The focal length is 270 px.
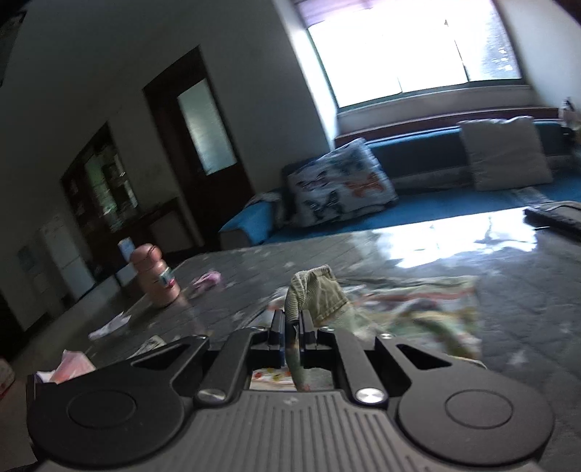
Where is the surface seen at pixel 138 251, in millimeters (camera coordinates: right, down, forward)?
(-371, -2, 582)

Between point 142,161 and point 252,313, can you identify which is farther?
point 142,161

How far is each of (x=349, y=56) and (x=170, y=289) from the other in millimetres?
2691

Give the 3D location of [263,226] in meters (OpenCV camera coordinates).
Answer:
(-0.182, -0.167, 1.756)

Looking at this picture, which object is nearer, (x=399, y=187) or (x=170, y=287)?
(x=170, y=287)

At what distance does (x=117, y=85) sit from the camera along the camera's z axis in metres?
2.25

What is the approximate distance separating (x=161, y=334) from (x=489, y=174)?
6.181 feet

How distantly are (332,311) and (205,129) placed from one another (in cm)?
292.1

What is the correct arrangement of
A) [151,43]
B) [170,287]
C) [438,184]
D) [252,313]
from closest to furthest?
[252,313], [170,287], [438,184], [151,43]

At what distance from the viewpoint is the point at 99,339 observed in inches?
22.34

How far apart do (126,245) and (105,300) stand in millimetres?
1035

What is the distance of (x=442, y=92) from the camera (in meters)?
1.87

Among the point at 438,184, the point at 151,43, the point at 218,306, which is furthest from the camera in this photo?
the point at 151,43

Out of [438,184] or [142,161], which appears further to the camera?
[142,161]

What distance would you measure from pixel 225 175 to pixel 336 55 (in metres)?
1.72

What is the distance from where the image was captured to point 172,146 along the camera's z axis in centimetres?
256.1

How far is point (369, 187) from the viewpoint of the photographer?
1.61m

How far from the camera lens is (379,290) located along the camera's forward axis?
0.41m

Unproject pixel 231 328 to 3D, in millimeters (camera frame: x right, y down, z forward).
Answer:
(-106, 134, 456)

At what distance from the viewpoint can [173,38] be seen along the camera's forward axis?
181.5 cm

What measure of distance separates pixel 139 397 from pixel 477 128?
6.447 ft

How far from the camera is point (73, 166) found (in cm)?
318.7

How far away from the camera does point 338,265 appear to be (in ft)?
1.75
